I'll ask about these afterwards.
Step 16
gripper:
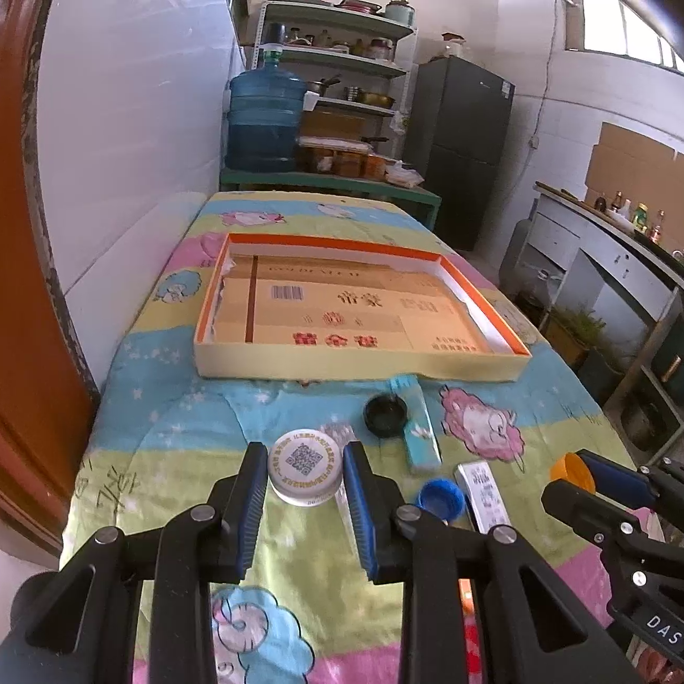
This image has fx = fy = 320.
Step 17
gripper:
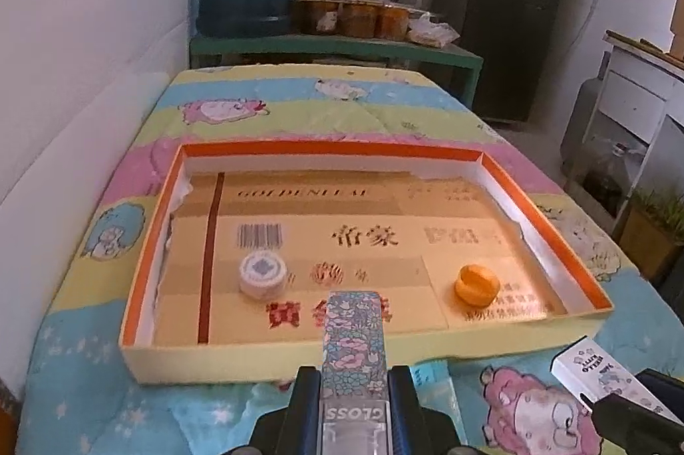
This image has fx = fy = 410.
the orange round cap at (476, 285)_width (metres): 0.033
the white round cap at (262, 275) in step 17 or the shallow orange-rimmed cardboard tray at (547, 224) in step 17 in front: white round cap
